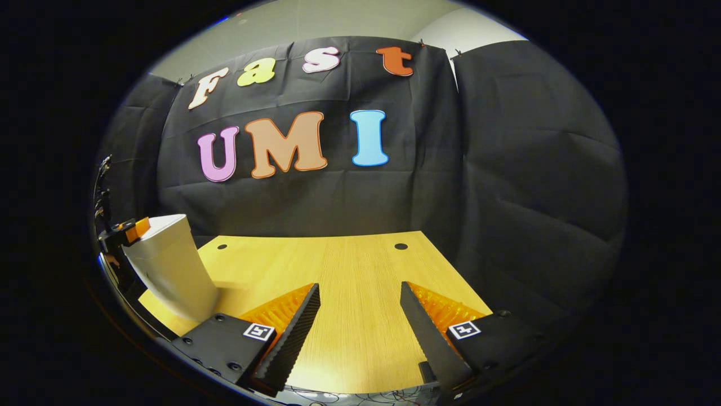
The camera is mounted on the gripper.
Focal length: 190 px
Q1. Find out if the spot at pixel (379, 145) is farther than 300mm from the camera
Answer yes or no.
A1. yes

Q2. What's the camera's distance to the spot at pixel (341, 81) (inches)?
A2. about 26.2in

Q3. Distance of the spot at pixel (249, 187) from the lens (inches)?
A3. about 31.7in

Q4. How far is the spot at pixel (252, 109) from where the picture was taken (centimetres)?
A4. about 64.9cm

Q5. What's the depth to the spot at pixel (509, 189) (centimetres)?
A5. about 56.3cm

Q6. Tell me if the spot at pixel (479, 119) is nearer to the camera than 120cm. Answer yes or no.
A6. yes

